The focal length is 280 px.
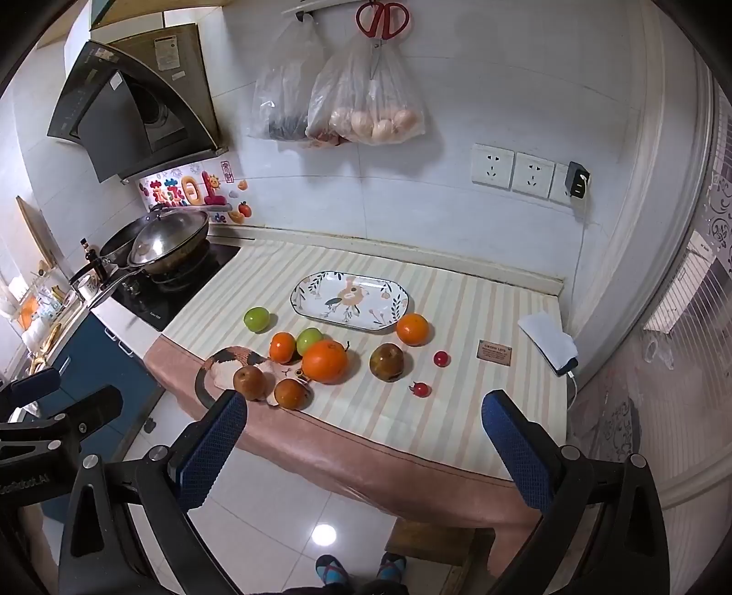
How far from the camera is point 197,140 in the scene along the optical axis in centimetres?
61.0

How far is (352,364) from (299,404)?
136 millimetres

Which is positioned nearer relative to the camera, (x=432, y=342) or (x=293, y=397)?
(x=293, y=397)

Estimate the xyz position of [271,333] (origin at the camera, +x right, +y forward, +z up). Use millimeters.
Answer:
(-215, 636, -52)

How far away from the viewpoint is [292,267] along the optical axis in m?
0.810

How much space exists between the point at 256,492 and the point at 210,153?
1.334 metres

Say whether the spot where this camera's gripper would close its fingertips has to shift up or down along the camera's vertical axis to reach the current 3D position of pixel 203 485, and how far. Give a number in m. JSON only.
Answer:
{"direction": "down", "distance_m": 0.023}

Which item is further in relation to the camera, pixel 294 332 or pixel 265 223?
pixel 265 223

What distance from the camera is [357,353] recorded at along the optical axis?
0.579 metres

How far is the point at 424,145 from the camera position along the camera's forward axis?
535 mm

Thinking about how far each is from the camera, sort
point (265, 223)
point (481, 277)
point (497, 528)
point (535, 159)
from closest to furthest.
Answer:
point (497, 528) < point (535, 159) < point (481, 277) < point (265, 223)

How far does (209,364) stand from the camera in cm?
58.3

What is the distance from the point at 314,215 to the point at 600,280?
776 millimetres

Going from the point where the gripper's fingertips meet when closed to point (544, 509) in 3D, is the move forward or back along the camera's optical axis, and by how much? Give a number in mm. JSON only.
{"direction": "back", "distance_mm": 72}

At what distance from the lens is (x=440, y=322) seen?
61.9 cm

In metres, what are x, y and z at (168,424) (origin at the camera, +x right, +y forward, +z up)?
(-1.132, 1.254, -0.658)

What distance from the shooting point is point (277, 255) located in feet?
2.832

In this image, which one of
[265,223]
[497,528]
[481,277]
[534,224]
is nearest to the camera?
[497,528]

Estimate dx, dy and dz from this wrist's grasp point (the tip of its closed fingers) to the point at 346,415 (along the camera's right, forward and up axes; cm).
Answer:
(-3.4, 35.7, -15.1)

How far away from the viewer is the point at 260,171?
0.746 m

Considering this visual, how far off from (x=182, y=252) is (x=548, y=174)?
977 mm

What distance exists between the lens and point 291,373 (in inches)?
21.90

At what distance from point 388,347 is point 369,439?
0.170 metres

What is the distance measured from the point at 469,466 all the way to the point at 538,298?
0.473 metres

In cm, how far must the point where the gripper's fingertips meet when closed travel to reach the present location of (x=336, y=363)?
38.0

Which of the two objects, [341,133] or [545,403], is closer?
[545,403]

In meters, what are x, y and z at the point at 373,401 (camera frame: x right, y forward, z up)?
(0.016, 0.501, -0.164)
